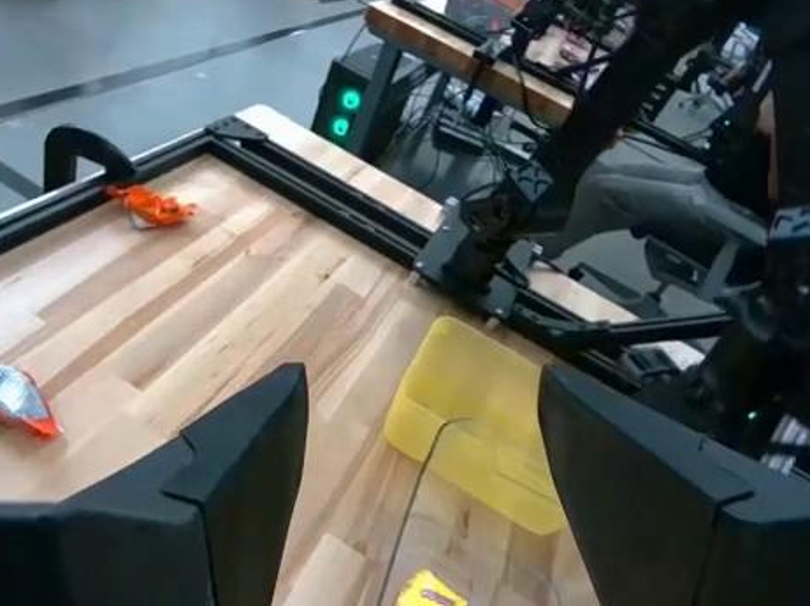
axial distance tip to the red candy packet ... 24.5 centimeters
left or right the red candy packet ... Left
